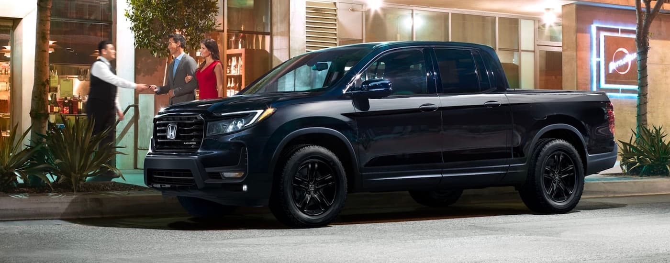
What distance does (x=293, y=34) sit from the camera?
2003 centimetres

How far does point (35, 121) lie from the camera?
1225 cm

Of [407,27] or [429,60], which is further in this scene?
[407,27]

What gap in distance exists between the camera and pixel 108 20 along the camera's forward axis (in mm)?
18031

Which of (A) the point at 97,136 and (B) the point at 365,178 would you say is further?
(A) the point at 97,136

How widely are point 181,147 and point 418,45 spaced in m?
2.78

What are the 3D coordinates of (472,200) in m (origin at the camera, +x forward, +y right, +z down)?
(12.95, 1.83, 0.92)

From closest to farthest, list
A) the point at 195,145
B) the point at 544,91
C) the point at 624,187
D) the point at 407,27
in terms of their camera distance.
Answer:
the point at 195,145, the point at 544,91, the point at 624,187, the point at 407,27

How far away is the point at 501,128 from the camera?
34.7 ft

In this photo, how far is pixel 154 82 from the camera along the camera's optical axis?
18469 millimetres

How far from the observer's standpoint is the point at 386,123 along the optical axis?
9750mm

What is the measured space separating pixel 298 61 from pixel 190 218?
2.09m

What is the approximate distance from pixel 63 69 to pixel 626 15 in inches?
583

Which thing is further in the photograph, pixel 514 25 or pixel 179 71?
pixel 514 25

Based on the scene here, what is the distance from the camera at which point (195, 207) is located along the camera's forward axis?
34.7ft

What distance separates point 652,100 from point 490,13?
4.87 metres

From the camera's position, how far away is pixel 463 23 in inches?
987

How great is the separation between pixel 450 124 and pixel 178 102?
4282 millimetres

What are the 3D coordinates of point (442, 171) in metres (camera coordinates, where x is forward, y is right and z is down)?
(10.17, 1.13, 0.42)

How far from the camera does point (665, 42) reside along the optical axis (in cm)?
2605

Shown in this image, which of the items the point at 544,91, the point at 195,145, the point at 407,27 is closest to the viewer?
the point at 195,145

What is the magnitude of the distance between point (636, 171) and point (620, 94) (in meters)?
9.16

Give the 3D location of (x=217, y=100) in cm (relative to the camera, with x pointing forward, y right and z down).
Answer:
(960, -116, -31)
